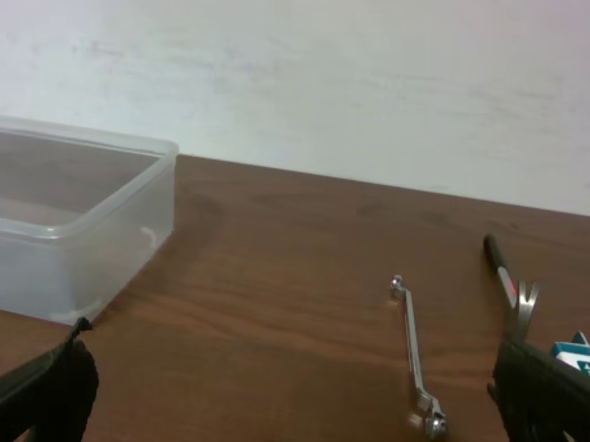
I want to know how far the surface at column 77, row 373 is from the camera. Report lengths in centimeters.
8.7 centimeters

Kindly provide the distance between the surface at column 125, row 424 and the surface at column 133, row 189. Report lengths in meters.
0.171 meters

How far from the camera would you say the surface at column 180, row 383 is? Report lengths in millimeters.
291 millimeters

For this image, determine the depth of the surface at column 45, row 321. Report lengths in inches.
12.9 inches

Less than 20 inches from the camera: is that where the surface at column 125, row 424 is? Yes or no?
Yes

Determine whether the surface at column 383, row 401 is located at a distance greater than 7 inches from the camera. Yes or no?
Yes

